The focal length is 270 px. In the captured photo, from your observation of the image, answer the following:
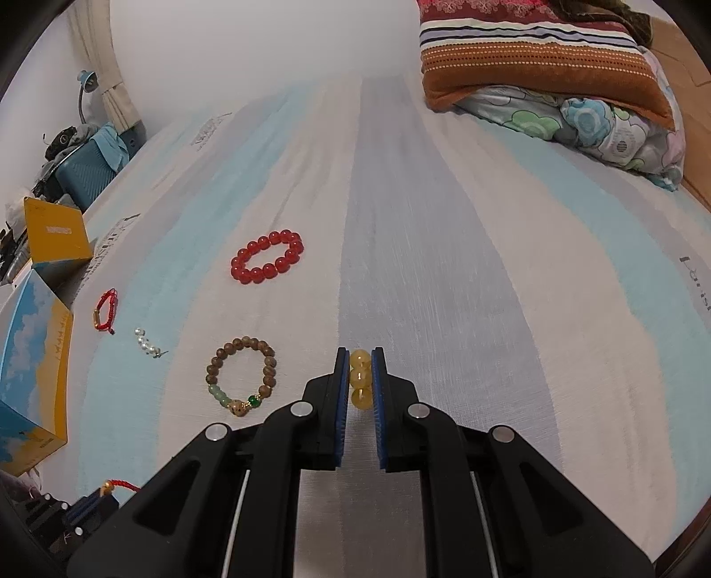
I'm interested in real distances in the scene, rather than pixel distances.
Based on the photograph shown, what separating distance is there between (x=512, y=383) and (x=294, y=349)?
0.161 m

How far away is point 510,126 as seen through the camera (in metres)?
0.515

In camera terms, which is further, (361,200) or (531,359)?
(361,200)

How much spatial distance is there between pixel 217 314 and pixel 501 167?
44.5 centimetres

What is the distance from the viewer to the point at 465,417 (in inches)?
6.08

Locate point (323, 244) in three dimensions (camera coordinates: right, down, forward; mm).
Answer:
(-40, -47, 276)

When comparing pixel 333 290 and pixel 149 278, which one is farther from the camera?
pixel 149 278

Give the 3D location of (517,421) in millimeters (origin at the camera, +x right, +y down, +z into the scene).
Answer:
(102, 87, 146)

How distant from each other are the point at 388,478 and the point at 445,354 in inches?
3.68

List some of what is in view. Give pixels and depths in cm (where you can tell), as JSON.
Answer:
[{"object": "red bead bracelet", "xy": [267, 262]}, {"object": "striped bed", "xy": [467, 276], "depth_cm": 22.7}, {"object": "brown bead bracelet", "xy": [242, 376]}]

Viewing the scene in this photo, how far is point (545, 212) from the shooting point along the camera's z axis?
281 mm

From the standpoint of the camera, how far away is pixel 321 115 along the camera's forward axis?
610 millimetres

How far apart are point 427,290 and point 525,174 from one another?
0.997 feet

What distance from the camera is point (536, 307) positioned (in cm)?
19.8

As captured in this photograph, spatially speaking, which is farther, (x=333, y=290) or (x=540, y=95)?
(x=540, y=95)

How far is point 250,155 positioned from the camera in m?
0.502

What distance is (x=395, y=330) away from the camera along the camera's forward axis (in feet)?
0.662

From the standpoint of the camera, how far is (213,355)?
0.198m
